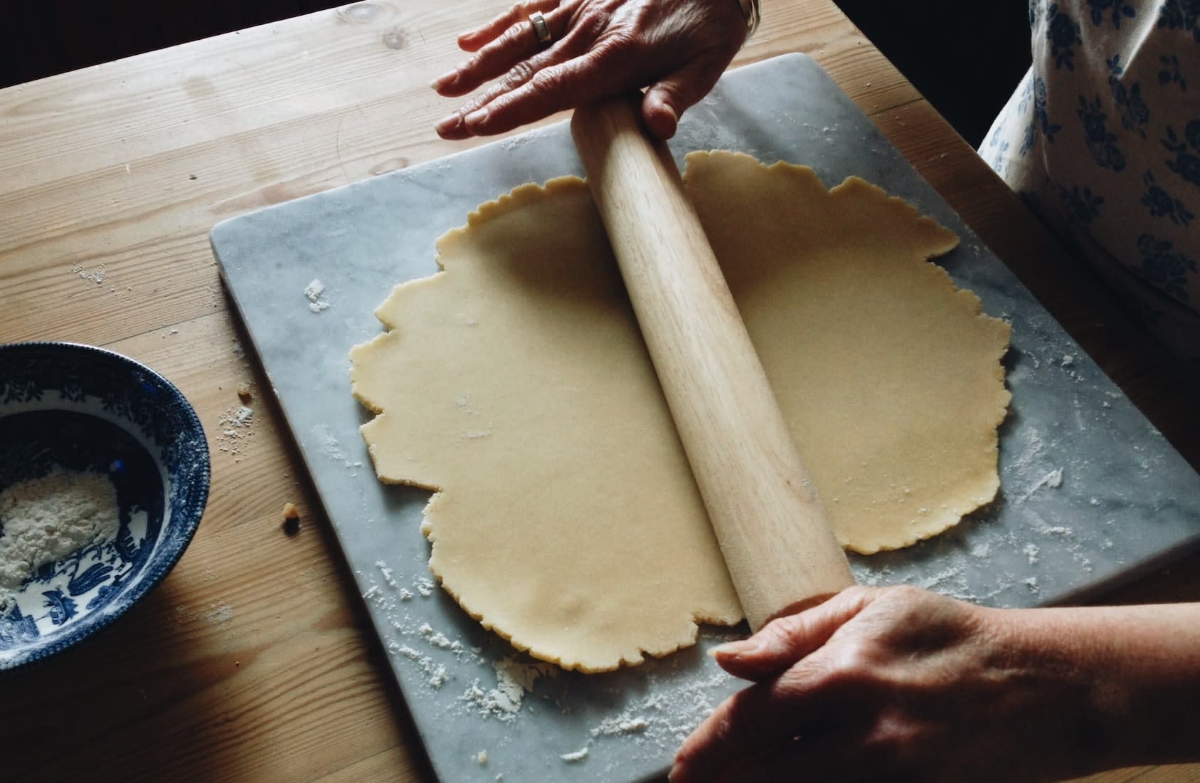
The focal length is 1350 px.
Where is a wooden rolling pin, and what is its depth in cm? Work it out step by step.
Location: (708, 372)
Edges: (604, 102), (802, 606)
Span in pixels = √((802 - 604)² + (606 - 102)²) = 541 px
Physical span ≈ 28.1 cm
Distance = focal length × physical span / span in pixels = 1350 × 28.1 / 541 = 70.1 cm
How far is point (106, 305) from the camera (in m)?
0.777
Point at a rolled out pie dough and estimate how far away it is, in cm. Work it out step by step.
Location: (605, 436)
Edges: (375, 465), (1004, 326)
Span in pixels = √((1004 - 375)² + (465 - 326)²) = 644 px
Physical span ≈ 35.1 cm
Distance = focal length × physical span / span in pixels = 1350 × 35.1 / 644 = 73.6 cm
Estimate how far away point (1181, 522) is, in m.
0.711
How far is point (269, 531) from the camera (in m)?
0.703
